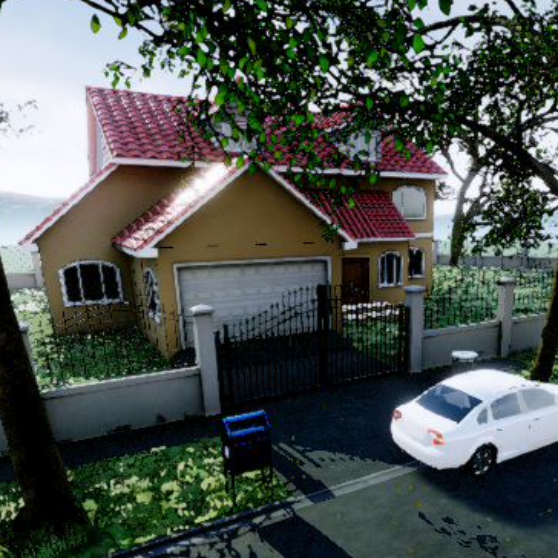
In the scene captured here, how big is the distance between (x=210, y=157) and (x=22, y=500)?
49.9 ft

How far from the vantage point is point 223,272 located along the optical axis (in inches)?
622

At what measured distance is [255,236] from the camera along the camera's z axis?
16.0 meters

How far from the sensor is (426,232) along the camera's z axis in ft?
85.0

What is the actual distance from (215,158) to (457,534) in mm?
17385

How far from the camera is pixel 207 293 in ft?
51.5

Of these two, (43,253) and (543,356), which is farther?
(43,253)

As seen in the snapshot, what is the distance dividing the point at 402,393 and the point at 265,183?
781 centimetres

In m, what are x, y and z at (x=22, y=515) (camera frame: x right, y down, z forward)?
(-3.68, 3.48, 7.33)

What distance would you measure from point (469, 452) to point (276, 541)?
3.52 metres

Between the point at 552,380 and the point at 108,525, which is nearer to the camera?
the point at 108,525

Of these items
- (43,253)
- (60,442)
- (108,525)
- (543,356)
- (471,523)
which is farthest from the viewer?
(43,253)

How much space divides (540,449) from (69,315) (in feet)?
56.2

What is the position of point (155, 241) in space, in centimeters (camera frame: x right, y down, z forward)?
(-326, -89, 1460)

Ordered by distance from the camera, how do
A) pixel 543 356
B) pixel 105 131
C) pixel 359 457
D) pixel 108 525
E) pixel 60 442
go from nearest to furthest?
pixel 108 525 → pixel 359 457 → pixel 60 442 → pixel 543 356 → pixel 105 131

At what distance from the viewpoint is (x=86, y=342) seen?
1780 cm

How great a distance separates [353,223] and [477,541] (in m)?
17.3

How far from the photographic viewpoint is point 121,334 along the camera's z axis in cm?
1960

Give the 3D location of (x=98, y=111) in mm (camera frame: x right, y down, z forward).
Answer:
(-6853, -6359, 22258)

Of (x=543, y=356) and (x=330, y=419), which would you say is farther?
(x=543, y=356)

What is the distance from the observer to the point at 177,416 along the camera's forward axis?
11.1m

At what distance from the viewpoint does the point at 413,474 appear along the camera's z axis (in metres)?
8.15

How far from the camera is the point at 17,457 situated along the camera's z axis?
7.23 metres
